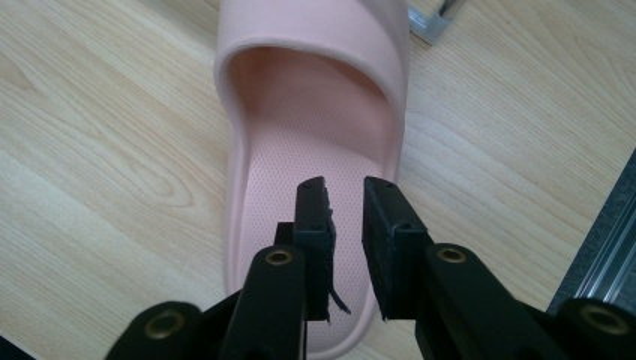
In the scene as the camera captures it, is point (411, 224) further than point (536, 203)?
No

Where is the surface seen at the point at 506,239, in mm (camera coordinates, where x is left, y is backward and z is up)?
(-119, -205, -38)

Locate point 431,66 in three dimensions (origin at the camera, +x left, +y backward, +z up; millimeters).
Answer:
(-74, -213, 74)

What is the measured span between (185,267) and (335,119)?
12.2 centimetres

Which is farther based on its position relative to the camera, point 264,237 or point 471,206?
point 471,206

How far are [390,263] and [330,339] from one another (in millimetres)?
109

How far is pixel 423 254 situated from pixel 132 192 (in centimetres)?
18.1

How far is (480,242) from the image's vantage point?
0.20 m

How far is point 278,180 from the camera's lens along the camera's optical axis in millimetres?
168

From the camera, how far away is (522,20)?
22.0 cm

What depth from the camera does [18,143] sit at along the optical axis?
0.631 ft

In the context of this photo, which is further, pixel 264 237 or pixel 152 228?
pixel 152 228

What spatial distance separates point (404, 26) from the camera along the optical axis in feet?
0.56

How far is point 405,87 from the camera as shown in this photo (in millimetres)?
155

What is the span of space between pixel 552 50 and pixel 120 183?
0.958 ft

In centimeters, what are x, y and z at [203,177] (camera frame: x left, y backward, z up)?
(6.9, -19.7, 0.1)

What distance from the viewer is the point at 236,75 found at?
0.467ft

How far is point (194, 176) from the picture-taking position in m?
0.20

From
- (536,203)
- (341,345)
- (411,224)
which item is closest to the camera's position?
(411,224)

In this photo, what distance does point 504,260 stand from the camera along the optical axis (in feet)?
0.67

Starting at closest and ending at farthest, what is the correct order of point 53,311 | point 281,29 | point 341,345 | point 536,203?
1. point 281,29
2. point 341,345
3. point 53,311
4. point 536,203

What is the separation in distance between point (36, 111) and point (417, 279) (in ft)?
0.77

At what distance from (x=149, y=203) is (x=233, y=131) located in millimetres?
78
